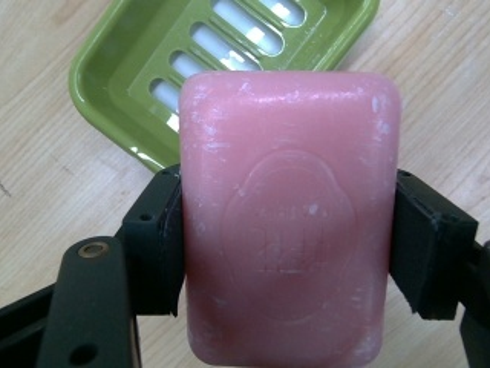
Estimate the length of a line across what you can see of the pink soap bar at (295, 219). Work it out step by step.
Physical size ~ 5.2 cm
Opposite edges: (186, 219), (391, 219)
Size in pixels = 391 - 186 = 205 px
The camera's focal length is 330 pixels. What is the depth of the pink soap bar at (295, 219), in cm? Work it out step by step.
Depth = focal length * physical size / size in pixels = 330 * 5.2 / 205 = 8.4 cm
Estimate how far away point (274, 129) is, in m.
0.08
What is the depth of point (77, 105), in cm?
14.5
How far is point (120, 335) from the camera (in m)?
0.05
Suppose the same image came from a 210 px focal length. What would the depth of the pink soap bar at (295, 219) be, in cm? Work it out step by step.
Depth = focal length * physical size / size in pixels = 210 * 5.2 / 205 = 5.3 cm
